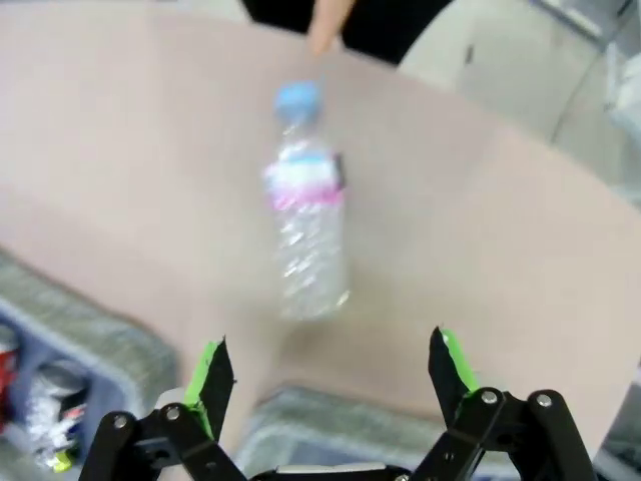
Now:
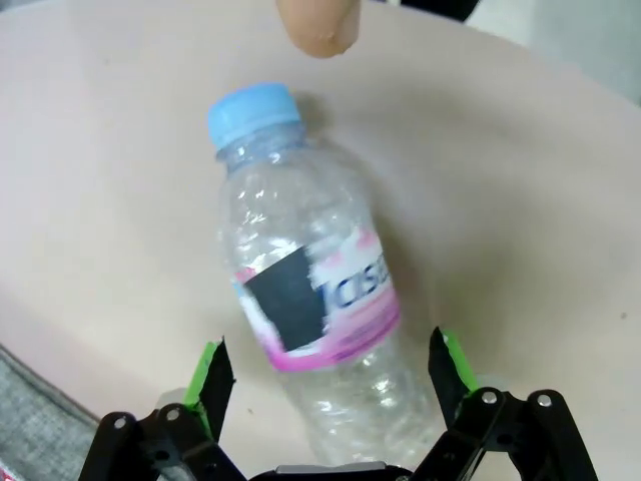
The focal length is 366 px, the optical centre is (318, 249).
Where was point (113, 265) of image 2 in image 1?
[159, 171]
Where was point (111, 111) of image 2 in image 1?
[176, 82]
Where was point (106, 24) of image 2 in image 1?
[178, 32]
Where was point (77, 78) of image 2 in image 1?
[152, 59]
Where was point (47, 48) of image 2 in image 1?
[126, 36]
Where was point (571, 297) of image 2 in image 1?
[428, 197]
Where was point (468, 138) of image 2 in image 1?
[369, 115]
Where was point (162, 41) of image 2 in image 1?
[216, 50]
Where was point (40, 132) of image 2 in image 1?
[113, 87]
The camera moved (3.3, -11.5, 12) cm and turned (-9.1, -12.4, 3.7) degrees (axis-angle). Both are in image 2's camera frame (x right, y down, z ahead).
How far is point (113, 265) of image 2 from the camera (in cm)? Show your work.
Same point in image 1: (159, 171)
Lens distortion: too large to triangulate
Depth by eye ≈ 17.6 cm
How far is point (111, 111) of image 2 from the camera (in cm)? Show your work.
Same point in image 1: (176, 82)
Lens distortion: too large to triangulate
Depth by eye ≈ 16.1 cm
